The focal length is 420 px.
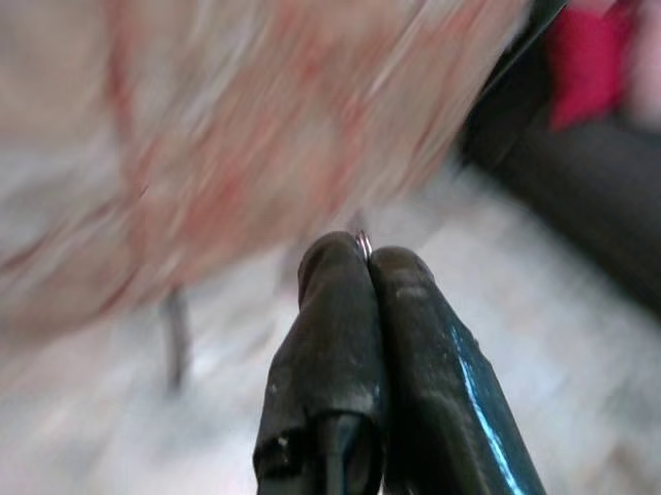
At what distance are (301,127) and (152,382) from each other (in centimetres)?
54.0

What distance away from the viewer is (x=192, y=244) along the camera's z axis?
0.54 m

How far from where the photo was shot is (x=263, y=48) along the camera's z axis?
15.46 inches

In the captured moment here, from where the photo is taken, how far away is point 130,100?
340mm

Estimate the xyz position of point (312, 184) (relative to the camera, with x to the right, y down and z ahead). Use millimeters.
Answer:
(-21, -90, 639)

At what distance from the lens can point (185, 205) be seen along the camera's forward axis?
1.563 feet

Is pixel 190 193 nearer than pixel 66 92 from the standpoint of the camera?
No

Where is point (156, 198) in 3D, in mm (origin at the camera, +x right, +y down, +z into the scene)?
(-180, -46, 438)

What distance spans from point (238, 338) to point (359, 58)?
56.9cm

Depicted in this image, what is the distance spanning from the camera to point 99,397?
72.5cm

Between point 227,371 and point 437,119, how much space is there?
0.63 meters

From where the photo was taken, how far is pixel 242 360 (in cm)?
80.1

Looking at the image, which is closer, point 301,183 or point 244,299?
point 301,183

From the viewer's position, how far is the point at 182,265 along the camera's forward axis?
0.56m

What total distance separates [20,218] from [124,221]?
0.10m

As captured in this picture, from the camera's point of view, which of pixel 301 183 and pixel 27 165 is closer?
pixel 27 165

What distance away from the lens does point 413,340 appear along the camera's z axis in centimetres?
6.0

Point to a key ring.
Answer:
(363, 243)
